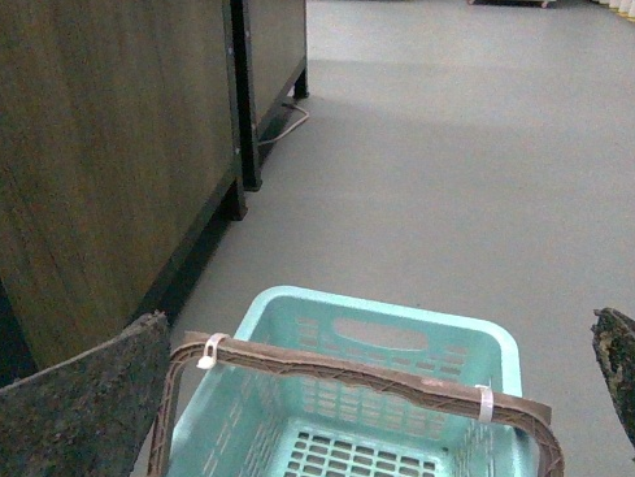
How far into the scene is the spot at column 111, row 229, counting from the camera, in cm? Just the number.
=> 59.9
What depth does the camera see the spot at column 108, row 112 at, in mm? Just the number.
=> 573
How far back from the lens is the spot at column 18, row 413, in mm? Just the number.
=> 66
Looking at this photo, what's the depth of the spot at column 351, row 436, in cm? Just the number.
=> 64.6
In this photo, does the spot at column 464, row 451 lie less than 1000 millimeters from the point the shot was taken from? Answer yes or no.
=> Yes
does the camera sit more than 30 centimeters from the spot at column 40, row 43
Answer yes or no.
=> Yes
